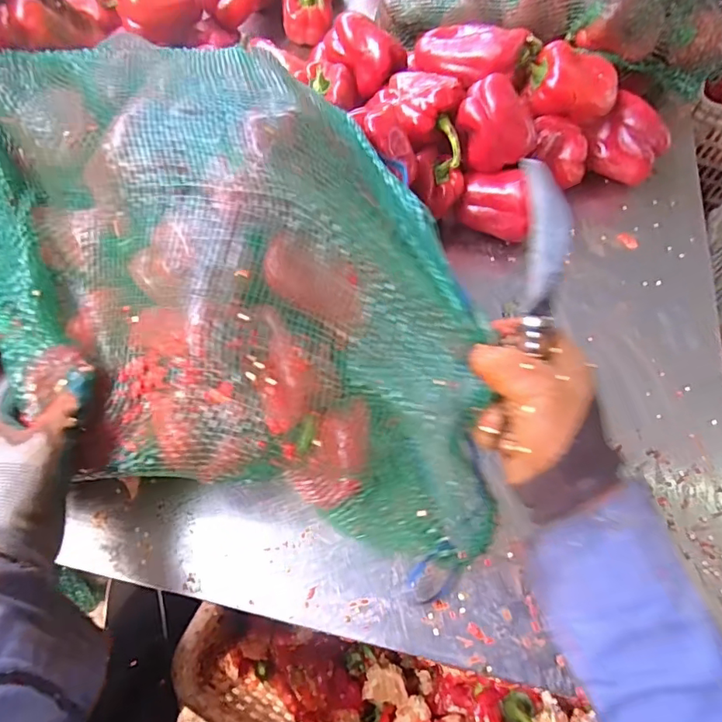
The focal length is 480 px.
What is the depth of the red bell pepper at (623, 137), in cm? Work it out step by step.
Endpoints: (648, 102), (598, 175)
True size ≈ 11.5 cm
Apparent size = √((648 - 598)² + (175 - 102)²) = 88 px
Distance = focal length · true size / apparent size = 480 · 11.5 / 88 = 62.7 cm
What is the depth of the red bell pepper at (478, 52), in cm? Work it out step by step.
Endpoints: (413, 48), (542, 47)
True size ≈ 15.9 cm
Apparent size = √((542 - 413)² + (48 - 47)²) = 129 px
Distance = focal length · true size / apparent size = 480 · 15.9 / 129 = 59.2 cm
